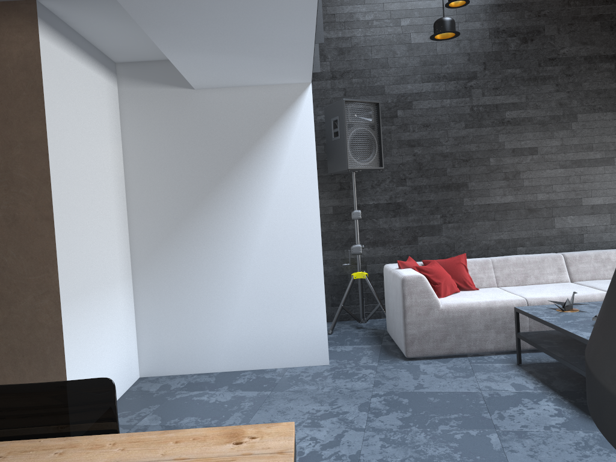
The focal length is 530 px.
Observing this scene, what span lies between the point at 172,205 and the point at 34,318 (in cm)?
148

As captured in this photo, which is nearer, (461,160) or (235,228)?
(235,228)

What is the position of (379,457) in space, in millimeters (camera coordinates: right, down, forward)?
(352, 1125, 2637)

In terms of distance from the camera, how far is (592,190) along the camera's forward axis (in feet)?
19.2

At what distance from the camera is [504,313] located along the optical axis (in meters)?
4.21

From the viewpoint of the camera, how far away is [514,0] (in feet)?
19.0

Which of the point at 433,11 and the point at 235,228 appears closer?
the point at 235,228

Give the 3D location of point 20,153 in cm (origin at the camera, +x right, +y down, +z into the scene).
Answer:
(-159, -42, 294)

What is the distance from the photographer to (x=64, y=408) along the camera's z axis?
4.67ft

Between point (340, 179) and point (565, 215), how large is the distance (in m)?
2.51

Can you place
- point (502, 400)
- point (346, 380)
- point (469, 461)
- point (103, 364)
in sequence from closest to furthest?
point (469, 461) → point (502, 400) → point (103, 364) → point (346, 380)

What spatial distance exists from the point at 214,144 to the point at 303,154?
0.70 m

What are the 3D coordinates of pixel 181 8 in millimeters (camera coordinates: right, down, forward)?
(-603, -1061, 2551)

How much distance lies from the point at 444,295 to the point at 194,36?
2850 mm

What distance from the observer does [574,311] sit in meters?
3.66

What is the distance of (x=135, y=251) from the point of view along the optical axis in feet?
13.8

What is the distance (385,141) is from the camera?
19.1ft

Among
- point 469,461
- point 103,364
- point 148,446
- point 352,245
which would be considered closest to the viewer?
point 148,446

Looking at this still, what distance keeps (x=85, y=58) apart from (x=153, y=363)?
7.62ft

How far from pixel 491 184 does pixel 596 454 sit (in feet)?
12.2

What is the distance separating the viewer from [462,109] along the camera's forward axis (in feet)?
19.1

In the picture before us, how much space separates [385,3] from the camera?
5769mm

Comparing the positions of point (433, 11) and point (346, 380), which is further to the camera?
point (433, 11)
